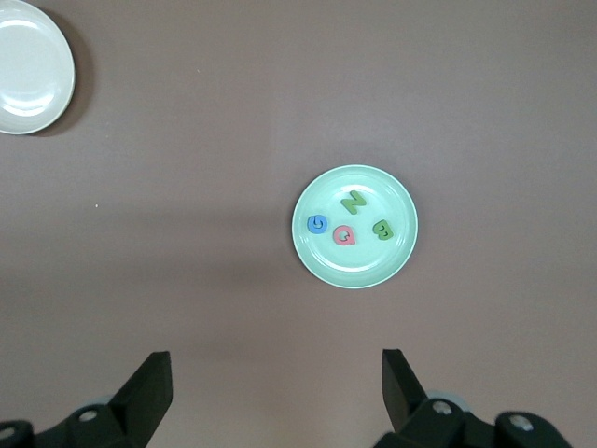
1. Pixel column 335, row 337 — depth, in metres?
0.622 m
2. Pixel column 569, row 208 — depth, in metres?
0.579 m
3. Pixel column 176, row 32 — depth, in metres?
0.560 m
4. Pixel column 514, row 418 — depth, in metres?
0.096 m
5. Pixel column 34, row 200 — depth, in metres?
0.605 m
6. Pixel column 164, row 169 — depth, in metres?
0.591 m
